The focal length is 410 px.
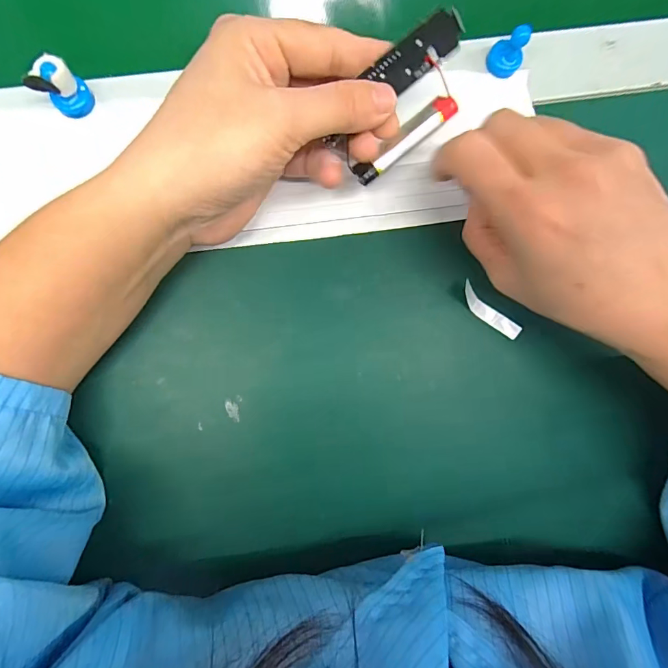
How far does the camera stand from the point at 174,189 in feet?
0.496

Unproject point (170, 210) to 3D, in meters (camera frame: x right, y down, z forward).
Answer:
(-0.062, -0.047, 0.156)

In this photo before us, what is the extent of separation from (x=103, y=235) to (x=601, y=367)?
25.0 centimetres

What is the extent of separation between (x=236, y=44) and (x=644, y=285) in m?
0.183

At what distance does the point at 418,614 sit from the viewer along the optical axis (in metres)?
0.162

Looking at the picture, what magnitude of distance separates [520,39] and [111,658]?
1.079 feet

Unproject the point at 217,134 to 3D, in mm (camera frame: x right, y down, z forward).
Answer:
(-41, -70, 145)

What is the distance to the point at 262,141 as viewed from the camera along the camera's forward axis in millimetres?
150

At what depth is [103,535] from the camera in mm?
206

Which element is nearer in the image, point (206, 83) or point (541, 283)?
point (206, 83)

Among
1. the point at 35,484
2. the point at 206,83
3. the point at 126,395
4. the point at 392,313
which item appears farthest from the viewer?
the point at 392,313

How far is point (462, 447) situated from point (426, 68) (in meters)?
0.203

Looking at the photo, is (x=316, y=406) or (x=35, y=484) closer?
(x=35, y=484)

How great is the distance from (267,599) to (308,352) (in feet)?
0.398

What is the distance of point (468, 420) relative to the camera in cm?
25.0

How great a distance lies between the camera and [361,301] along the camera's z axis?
0.239 metres

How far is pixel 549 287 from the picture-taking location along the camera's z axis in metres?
0.178

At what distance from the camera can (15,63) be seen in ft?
1.450

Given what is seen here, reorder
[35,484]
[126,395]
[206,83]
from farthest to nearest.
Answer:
[126,395]
[35,484]
[206,83]

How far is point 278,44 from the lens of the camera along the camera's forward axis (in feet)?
0.532

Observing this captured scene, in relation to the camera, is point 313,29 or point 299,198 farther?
point 299,198

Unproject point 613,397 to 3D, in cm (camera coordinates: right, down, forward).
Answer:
(15.7, 3.6, 23.0)

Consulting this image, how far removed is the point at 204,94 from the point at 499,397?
0.696 ft
